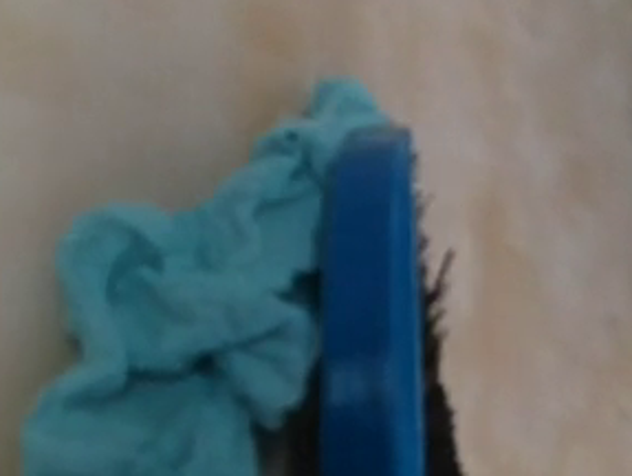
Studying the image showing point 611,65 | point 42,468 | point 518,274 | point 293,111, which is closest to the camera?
point 42,468

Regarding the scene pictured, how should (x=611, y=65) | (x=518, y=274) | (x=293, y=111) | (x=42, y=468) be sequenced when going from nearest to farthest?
1. (x=42, y=468)
2. (x=293, y=111)
3. (x=518, y=274)
4. (x=611, y=65)

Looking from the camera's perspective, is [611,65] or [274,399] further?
[611,65]

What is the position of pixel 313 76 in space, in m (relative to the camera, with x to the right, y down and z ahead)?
(0.000, -0.024, 0.168)

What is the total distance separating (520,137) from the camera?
7.94 inches

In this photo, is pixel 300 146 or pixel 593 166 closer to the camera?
pixel 300 146

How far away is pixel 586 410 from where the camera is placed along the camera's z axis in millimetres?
213

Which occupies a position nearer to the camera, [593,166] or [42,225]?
[42,225]

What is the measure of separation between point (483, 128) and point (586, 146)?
0.105 feet

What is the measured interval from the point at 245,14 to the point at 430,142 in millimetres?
42

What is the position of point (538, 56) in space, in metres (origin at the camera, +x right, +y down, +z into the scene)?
(0.042, -0.034, 0.207)

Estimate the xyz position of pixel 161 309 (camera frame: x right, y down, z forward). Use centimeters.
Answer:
(-1.9, 0.9, 13.7)

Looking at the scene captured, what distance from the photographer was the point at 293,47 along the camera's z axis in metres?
0.166

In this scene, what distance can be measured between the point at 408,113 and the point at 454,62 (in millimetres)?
16

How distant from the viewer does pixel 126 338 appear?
0.136 meters

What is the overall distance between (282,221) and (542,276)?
0.077 metres

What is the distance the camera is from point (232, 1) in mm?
158

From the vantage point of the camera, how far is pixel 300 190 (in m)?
0.144

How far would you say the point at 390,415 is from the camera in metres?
0.110

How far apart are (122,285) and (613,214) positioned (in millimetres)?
118

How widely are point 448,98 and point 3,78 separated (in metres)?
0.082

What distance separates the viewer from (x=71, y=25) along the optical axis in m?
0.141

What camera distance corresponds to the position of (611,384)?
21.9 cm
